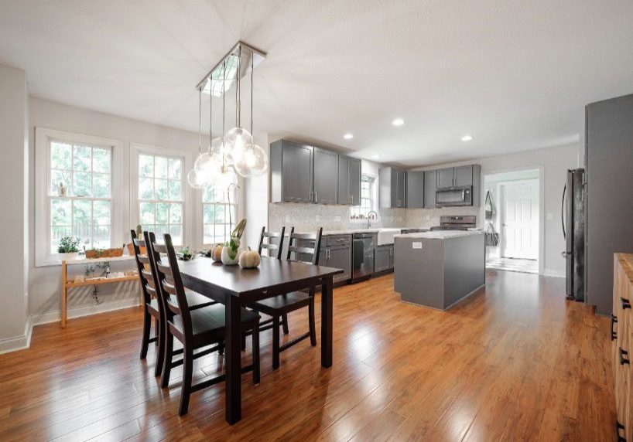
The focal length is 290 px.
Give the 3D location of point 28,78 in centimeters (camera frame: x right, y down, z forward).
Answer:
(-273, -135, 272)

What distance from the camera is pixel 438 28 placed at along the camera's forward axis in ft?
6.59

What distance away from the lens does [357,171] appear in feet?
18.7

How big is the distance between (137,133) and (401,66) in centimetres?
342

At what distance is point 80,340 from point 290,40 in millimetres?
3232

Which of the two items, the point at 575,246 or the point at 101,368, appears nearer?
the point at 101,368

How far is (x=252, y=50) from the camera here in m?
2.24

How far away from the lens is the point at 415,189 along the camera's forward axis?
692cm

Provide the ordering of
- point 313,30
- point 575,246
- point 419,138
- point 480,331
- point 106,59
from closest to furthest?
point 313,30 < point 106,59 < point 480,331 < point 575,246 < point 419,138

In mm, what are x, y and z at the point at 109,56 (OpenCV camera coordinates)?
(-1707, -1356, 2365)

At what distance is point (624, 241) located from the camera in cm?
314

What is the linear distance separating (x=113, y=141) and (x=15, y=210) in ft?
4.74

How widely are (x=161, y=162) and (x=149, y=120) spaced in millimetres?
584

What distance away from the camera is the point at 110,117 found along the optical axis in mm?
3637

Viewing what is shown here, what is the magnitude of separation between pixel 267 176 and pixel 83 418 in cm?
348

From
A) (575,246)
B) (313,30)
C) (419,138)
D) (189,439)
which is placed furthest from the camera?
(419,138)

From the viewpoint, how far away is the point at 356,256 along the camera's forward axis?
4.95 meters

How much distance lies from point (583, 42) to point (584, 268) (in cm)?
278

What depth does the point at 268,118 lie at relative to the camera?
12.7 ft

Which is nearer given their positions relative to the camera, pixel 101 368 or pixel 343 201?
pixel 101 368

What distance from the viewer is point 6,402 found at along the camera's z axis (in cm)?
175

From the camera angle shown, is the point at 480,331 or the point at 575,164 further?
the point at 575,164

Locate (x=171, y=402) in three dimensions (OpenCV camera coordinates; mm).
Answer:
(-888, 1116, 1756)
